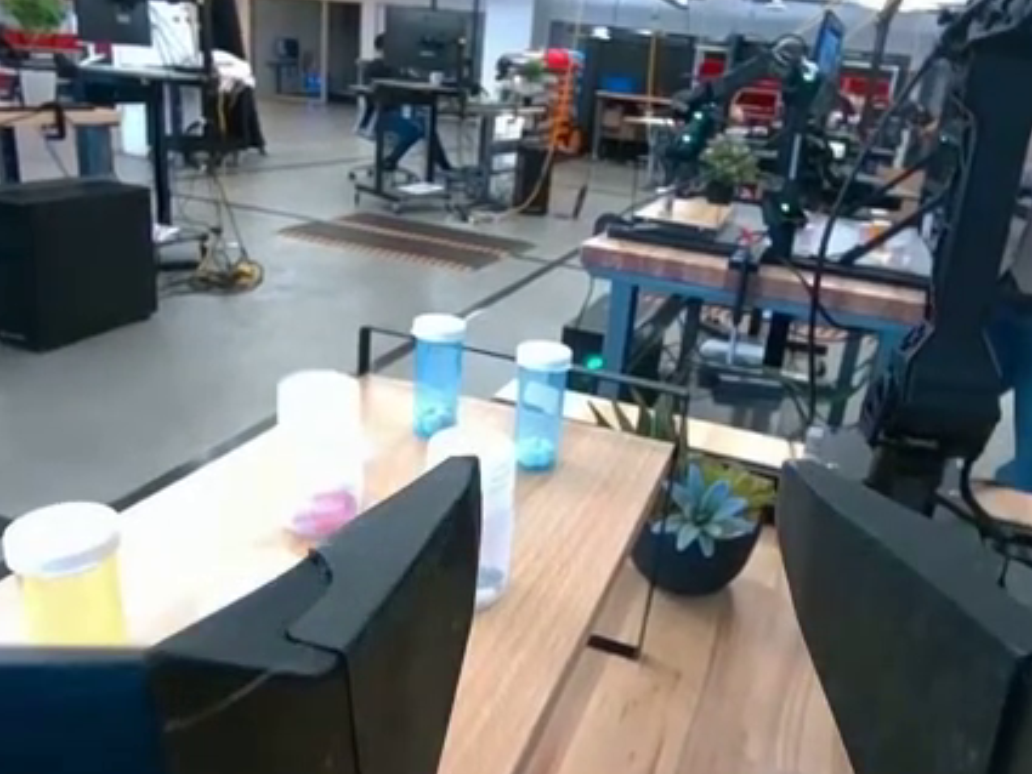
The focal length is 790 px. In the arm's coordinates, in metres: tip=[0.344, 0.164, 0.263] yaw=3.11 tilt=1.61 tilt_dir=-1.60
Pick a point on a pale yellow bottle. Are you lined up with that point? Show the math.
Pale yellow bottle: at (64, 537)
Going straight down, the gripper lands: below the picture
Offset right in the picture ~ -0.142 m
Offset up in the picture ~ 0.088 m
Picture right, in the arm's axes = (cos(yaw), sin(yaw)) = (cos(3.11), sin(3.11)) = (-1.000, 0.032)
Picture up, in the arm's axes = (-sin(yaw), cos(yaw)) = (-0.032, -1.000)
Move = offset right * picture right + offset up * picture up = -0.142 * (-1.000, 0.032) + 0.088 * (-0.032, -1.000) = (0.139, -0.093) m
New position = tip + move = (0.344, 0.164) + (0.139, -0.093) = (0.483, 0.071) m
Length of the move = sqrt(0.139**2 + (-0.093)**2) = 0.167 m
Lined up (within 0.02 m)? 0.167 >= 0.02, so no
